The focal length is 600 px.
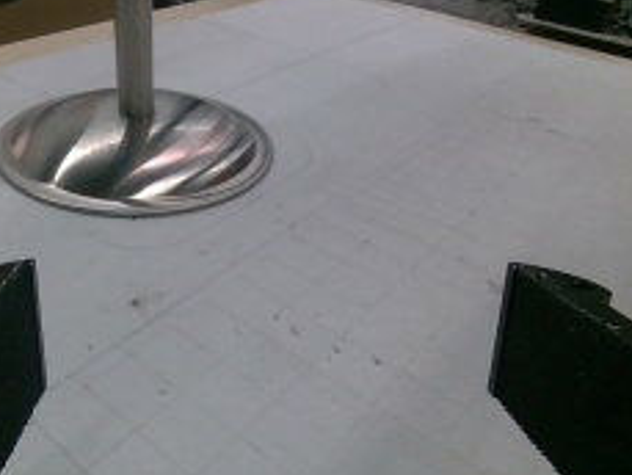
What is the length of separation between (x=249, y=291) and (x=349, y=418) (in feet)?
0.22

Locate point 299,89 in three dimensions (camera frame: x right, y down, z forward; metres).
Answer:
(-0.013, -0.103, 0.427)

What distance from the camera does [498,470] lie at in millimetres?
187

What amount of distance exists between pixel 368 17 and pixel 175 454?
21.04 inches

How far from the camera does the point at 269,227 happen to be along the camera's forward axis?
0.28m

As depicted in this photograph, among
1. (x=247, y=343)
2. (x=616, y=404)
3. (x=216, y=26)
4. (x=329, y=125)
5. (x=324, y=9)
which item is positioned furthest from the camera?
(x=324, y=9)

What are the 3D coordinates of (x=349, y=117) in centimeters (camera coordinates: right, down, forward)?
(1.9, -7.7, 39.8)

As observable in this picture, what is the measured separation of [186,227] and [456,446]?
0.14 metres

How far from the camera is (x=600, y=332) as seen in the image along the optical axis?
0.09 meters

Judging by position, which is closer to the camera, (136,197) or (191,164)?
(136,197)

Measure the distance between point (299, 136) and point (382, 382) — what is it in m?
0.19

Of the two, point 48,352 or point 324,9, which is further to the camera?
point 324,9

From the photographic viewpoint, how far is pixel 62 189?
0.877 feet

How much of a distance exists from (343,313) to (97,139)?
0.547ft

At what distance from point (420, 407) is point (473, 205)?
147 mm

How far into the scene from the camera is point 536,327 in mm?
99

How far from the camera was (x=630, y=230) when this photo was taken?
326 mm

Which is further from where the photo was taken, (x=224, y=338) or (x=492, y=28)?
(x=492, y=28)

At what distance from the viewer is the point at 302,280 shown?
0.25 meters

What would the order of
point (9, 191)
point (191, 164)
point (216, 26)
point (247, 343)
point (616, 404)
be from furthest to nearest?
point (216, 26) > point (191, 164) > point (9, 191) > point (247, 343) > point (616, 404)

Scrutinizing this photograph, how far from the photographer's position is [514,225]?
314 mm

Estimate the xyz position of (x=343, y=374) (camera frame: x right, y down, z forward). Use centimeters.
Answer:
(0.9, 4.7, 20.9)

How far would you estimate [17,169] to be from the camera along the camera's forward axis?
0.904 feet
